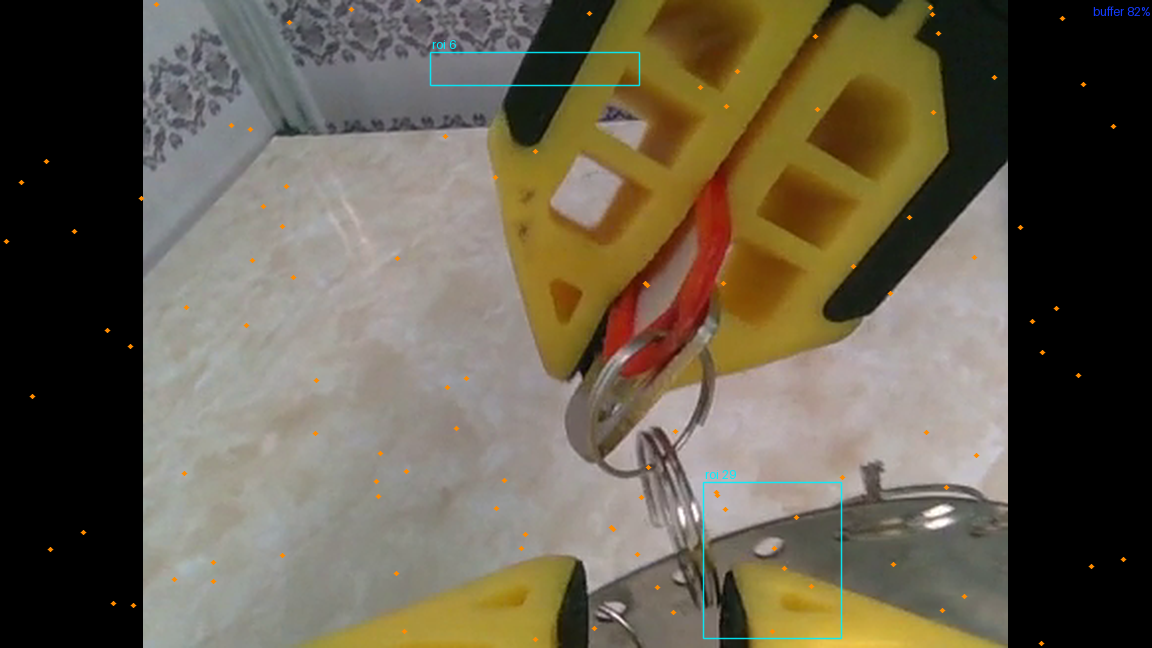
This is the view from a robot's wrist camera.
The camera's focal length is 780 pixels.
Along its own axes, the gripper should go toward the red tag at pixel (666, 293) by 0 centimeters to the right and 3 centimeters up.
